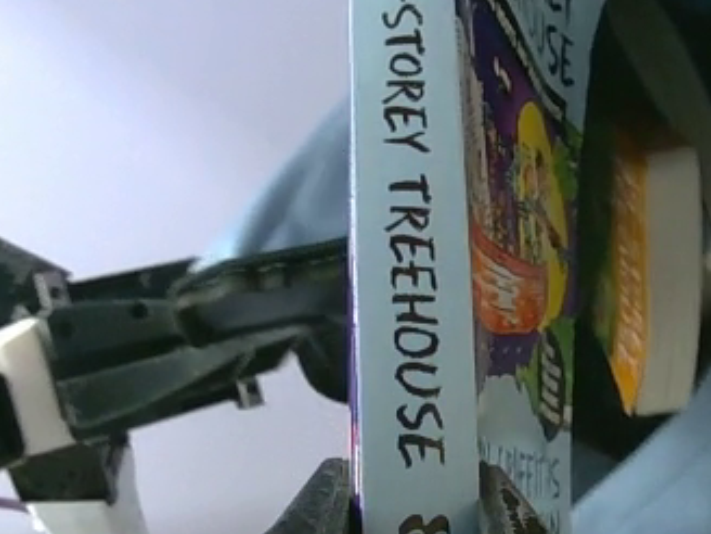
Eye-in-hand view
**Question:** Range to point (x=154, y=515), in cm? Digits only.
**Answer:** 86.8

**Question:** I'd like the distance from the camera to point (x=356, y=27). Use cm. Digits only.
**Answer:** 14.3

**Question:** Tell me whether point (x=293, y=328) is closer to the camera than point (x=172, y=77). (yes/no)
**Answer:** Yes.

